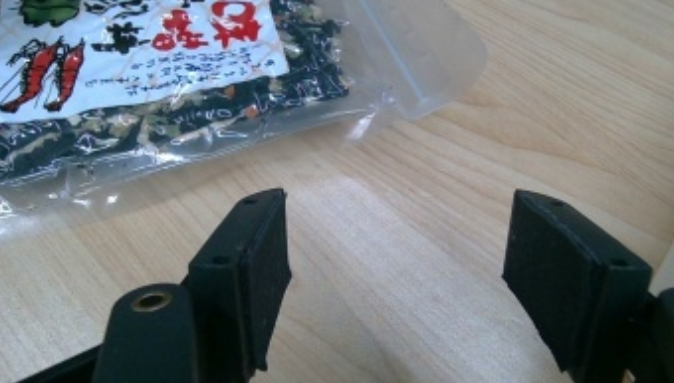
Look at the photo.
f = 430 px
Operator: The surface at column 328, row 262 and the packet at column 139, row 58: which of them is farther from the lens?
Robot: packet at column 139, row 58
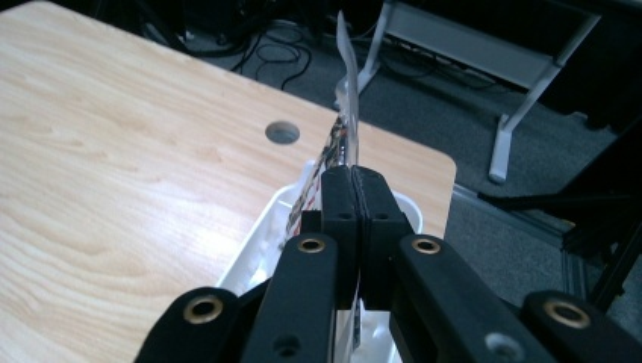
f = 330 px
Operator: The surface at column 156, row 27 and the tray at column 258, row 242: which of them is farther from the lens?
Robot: surface at column 156, row 27
